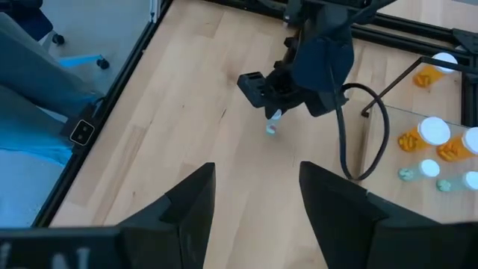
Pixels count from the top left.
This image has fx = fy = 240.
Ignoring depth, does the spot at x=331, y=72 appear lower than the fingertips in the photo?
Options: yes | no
no
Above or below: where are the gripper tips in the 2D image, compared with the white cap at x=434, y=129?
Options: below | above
below
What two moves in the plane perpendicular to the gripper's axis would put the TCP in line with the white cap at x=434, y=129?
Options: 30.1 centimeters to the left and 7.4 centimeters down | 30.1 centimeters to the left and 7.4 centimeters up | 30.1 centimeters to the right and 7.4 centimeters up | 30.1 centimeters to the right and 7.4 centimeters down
30.1 centimeters to the right and 7.4 centimeters down
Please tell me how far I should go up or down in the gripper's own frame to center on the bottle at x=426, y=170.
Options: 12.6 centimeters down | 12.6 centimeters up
12.6 centimeters down
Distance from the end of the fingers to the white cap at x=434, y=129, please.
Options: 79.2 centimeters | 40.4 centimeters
40.4 centimeters
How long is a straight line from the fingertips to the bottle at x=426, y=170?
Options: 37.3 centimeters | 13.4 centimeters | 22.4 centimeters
37.3 centimeters
